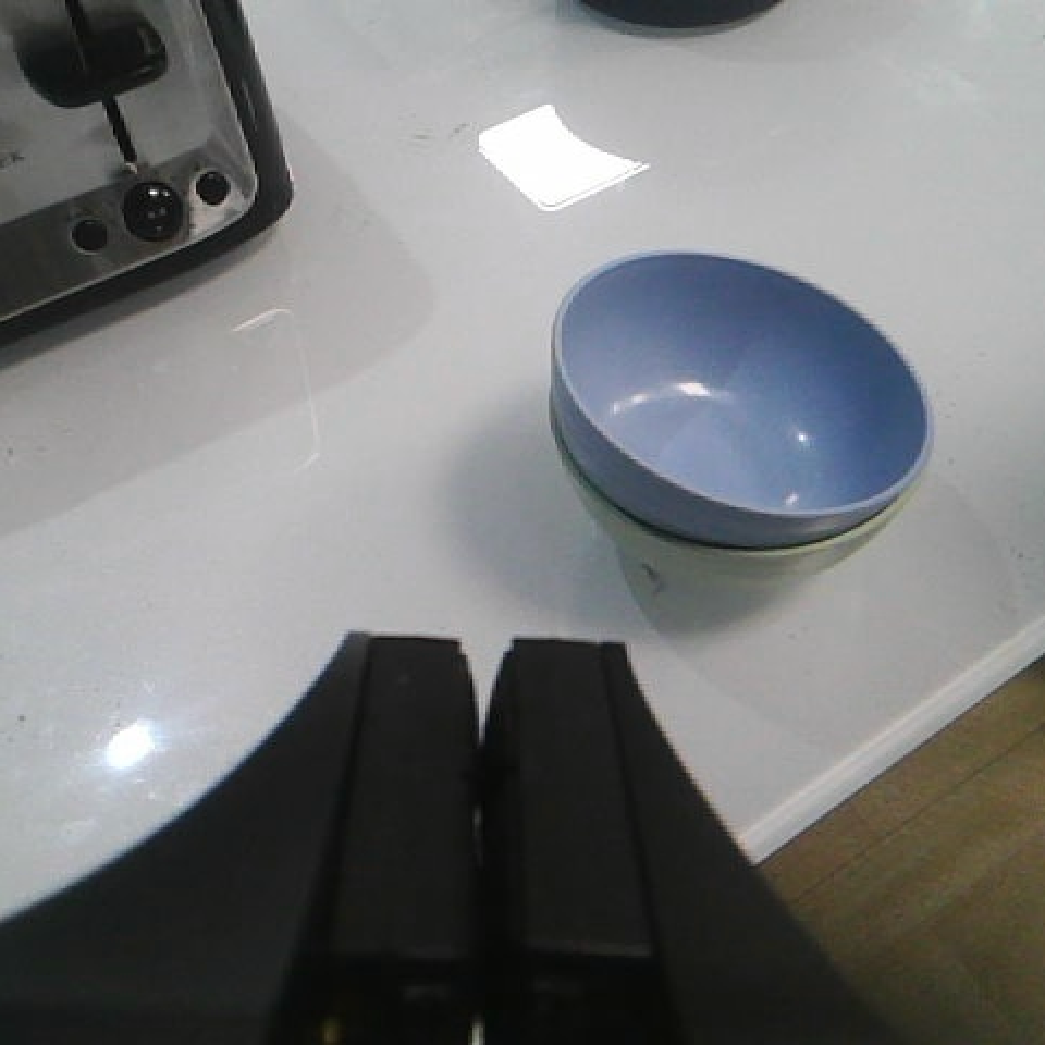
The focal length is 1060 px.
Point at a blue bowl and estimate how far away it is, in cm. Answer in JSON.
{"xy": [739, 412], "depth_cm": 42.9}
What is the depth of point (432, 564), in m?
0.418
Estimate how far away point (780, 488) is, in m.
0.409
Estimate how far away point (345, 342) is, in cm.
49.9
